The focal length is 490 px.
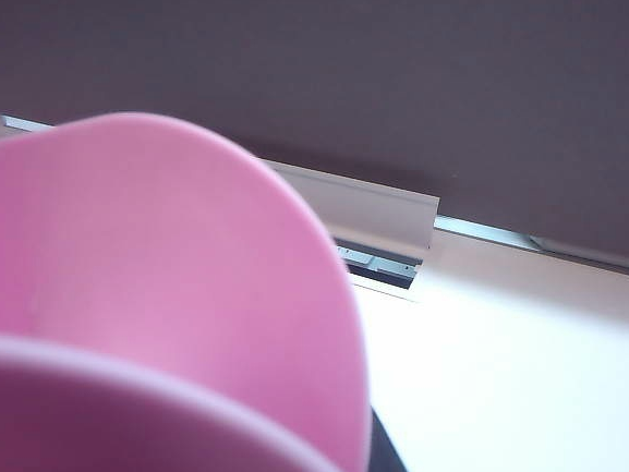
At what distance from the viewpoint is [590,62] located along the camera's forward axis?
1.393ft

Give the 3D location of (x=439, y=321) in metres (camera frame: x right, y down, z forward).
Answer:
(0.103, 0.070, 0.406)

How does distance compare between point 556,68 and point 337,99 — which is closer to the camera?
point 556,68

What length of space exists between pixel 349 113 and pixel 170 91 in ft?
0.77

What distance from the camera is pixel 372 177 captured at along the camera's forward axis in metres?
0.55

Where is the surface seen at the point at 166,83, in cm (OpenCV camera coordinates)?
(-18.2, -18.7, 61.2)

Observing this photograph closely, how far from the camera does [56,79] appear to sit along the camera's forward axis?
2.240ft

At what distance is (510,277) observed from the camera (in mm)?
479

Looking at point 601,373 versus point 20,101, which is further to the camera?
point 20,101

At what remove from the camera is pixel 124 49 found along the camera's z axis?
0.62m

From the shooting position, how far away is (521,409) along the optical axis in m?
0.33

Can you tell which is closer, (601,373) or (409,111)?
(601,373)

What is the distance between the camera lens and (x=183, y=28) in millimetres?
569

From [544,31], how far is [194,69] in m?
0.38

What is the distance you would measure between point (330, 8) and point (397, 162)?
0.17m

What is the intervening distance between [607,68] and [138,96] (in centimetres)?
52.5

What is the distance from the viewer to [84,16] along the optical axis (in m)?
0.62
